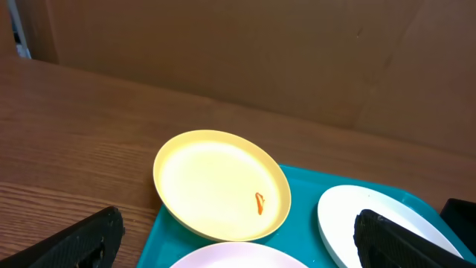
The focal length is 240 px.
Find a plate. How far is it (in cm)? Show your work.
Pixel: (222, 185)
Edges: (155, 185), (288, 185)
Size in the image = 288 - 155 = 133 px
True size: about 17.7 cm
Depth = focal length * true size / size in the image = 240 * 17.7 / 133 = 31.9 cm
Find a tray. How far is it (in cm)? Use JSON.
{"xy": [172, 241], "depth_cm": 25.8}
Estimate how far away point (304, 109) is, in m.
0.623
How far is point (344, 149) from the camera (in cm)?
52.9
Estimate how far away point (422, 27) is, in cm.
50.8
